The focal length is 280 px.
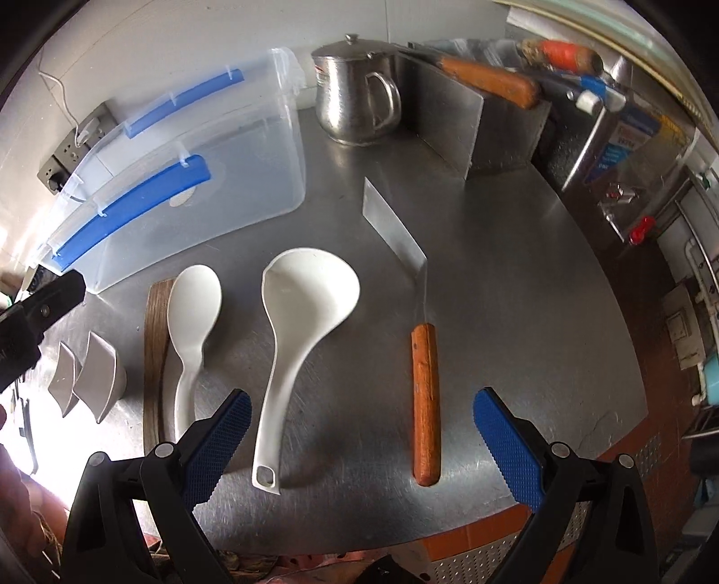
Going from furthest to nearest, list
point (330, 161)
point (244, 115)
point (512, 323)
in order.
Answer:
point (330, 161)
point (512, 323)
point (244, 115)

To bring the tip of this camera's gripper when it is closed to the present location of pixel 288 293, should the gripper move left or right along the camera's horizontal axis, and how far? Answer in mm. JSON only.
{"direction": "left", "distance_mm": 59}

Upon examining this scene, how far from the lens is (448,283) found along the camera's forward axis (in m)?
0.237

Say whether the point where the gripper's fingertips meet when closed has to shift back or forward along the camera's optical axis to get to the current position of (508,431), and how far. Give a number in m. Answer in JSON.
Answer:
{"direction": "back", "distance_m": 0.055}

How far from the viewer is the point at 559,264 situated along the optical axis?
0.236m

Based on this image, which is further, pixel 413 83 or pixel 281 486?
pixel 413 83

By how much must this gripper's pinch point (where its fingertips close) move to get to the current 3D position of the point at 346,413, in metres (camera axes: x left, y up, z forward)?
(0.010, -0.048, 0.075)

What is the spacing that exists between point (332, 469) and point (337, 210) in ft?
0.800

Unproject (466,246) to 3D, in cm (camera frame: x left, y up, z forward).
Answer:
(-10.5, 5.7, 25.0)

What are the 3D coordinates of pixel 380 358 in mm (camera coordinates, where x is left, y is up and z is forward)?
(-18, -43, 217)

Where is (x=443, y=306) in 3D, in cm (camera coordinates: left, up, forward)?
(-7.3, -0.1, 23.0)

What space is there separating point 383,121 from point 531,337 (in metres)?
0.300

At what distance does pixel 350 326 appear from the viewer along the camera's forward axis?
22.9cm

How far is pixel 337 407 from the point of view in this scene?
0.674ft

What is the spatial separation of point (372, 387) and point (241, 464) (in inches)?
5.18

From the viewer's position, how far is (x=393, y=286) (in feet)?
0.785

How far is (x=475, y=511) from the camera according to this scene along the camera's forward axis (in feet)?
0.542

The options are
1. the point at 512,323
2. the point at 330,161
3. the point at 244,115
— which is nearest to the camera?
the point at 244,115

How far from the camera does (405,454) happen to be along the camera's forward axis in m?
0.189

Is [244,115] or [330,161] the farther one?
[330,161]

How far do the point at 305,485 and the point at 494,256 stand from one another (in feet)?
0.874

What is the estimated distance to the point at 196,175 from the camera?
7.18 inches

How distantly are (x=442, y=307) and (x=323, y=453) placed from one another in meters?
0.156

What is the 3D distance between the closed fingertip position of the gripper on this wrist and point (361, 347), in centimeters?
9.3

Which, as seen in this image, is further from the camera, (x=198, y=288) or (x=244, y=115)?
(x=198, y=288)

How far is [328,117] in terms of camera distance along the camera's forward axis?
0.971ft

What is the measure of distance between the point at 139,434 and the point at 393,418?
0.271 m
